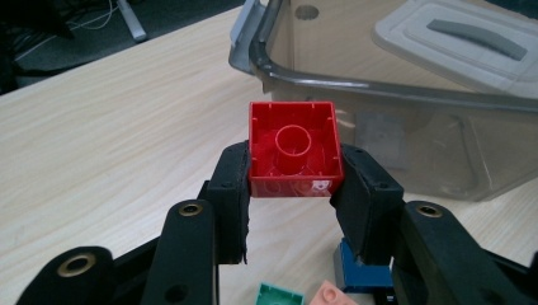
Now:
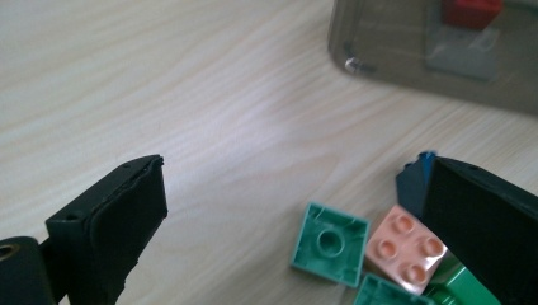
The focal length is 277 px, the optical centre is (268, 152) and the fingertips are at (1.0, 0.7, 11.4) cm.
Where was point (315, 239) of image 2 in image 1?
out of view
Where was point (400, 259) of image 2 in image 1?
out of view
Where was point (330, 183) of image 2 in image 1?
[283, 263]
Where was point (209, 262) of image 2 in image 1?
out of view
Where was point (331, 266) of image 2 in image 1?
out of view
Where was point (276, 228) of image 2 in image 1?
[242, 303]
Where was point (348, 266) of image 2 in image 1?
out of view
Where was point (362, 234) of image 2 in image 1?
[300, 304]
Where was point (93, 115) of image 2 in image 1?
[106, 220]
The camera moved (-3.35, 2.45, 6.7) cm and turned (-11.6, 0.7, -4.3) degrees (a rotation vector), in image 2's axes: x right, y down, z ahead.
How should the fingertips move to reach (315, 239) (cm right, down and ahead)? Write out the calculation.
Match in image 1: out of view, so can't triangulate
Depth ≈ 13.6 cm
Right of the camera = (x - centre x) × depth / focal length = (315 - 268) × 13.6 / 277 = 2.3 cm
Down from the camera = (y - centre y) × depth / focal length = (239 - 152) × 13.6 / 277 = 4.3 cm
From the fingertips = (right, down, depth) - fingertips = (2.3, 4.3, 13.6) - (1.0, 0.7, 11.4) = (1.3, 3.6, 2.2) cm
Between the fingers? no
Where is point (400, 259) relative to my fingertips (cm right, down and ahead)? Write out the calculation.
Match in image 1: out of view, so can't triangulate
Depth ≈ 13.2 cm
Right of the camera = (x - centre x) × depth / focal length = (400 - 268) × 13.2 / 277 = 6.3 cm
Down from the camera = (y - centre y) × depth / focal length = (259 - 152) × 13.2 / 277 = 5.1 cm
From the fingertips = (right, down, depth) - fingertips = (6.3, 5.1, 13.2) - (1.0, 0.7, 11.4) = (5.3, 4.4, 1.8) cm
Between the fingers? no
